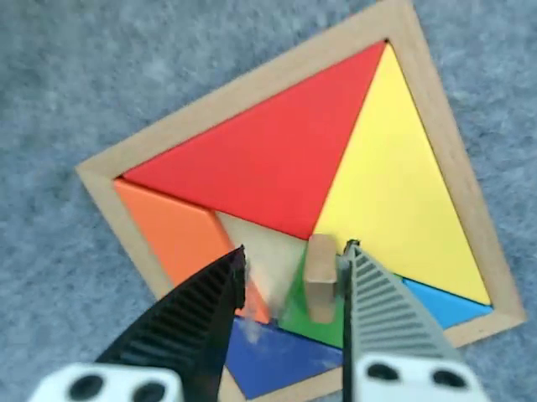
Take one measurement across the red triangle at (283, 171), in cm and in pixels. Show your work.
Actual span ~ 4.6 cm
Opposite edges: (251, 107), (312, 227)
Span in the image = sqrt((312 - 251)**2 + (227 - 107)**2) = 135 px
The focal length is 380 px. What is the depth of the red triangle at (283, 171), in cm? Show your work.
Distance from the camera = focal length * actual span / span in the image = 380 * 4.6 / 135 = 12.9 cm
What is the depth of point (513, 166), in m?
0.132
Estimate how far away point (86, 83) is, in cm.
13.4
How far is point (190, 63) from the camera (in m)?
0.130
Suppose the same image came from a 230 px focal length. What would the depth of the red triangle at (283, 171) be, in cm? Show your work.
Distance from the camera = focal length * actual span / span in the image = 230 * 4.6 / 135 = 7.8 cm
